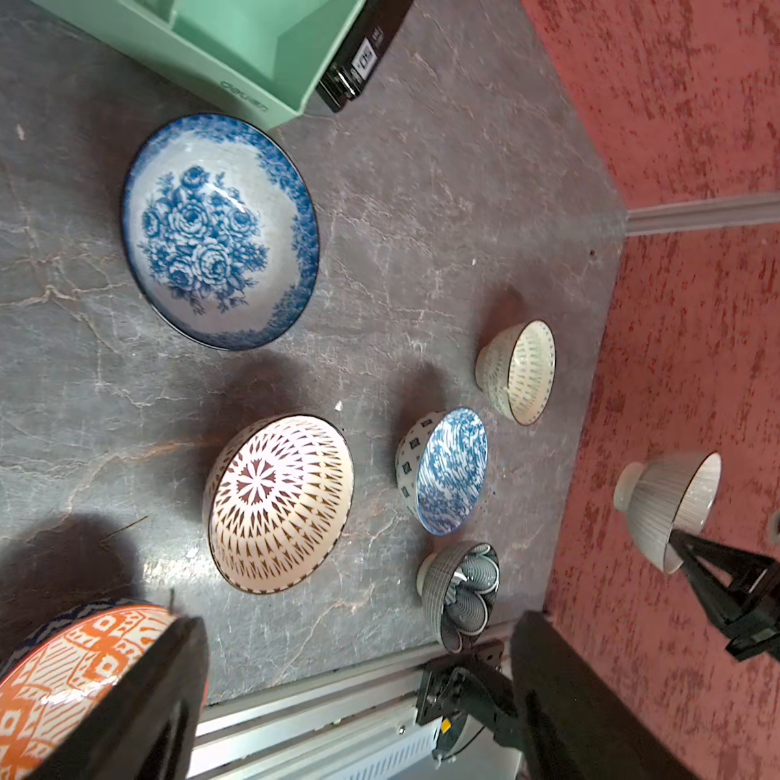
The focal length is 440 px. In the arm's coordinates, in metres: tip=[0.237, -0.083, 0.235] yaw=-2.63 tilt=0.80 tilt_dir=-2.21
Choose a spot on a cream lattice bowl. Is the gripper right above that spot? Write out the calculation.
Cream lattice bowl: at (277, 496)
Where the gripper would land: (91, 429)
Offset right in the picture ≈ 0.115 m
Offset up in the picture ≈ -0.068 m
Picture right, in the arm's axes = (cos(yaw), sin(yaw)) = (cos(-2.63), sin(-2.63)) = (-0.872, -0.490)
Picture up, in the arm's axes = (-sin(yaw), cos(yaw)) = (0.490, -0.872)
Move = offset right × picture right + offset up × picture up = 0.115 × (-0.872, -0.490) + (-0.068) × (0.490, -0.872) = (-0.134, 0.003) m
Target = tip + move = (0.237, -0.083) + (-0.134, 0.003) = (0.103, -0.080) m
Distance to move = √((-0.134)² + 0.003²) = 0.134 m
Lined up (within 0.02 m)? 0.134 ≥ 0.02, so no
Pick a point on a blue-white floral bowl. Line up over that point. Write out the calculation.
Blue-white floral bowl: at (221, 229)
Where the gripper would land: (91, 429)
Offset right in the picture ≈ 0.083 m
Offset up in the picture ≈ 0.112 m
Picture right, in the arm's axes = (cos(yaw), sin(yaw)) = (cos(-2.63), sin(-2.63)) = (-0.872, -0.490)
Picture up, in the arm's axes = (-sin(yaw), cos(yaw)) = (0.490, -0.872)
Move = offset right × picture right + offset up × picture up = 0.083 × (-0.872, -0.490) + 0.112 × (0.490, -0.872) = (-0.017, -0.138) m
Target = tip + move = (0.237, -0.083) + (-0.017, -0.138) = (0.220, -0.221) m
Distance to move = √((-0.017)² + (-0.138)²) = 0.139 m
Lined up before the move (within 0.02 m)? 0.139 ≥ 0.02, so no
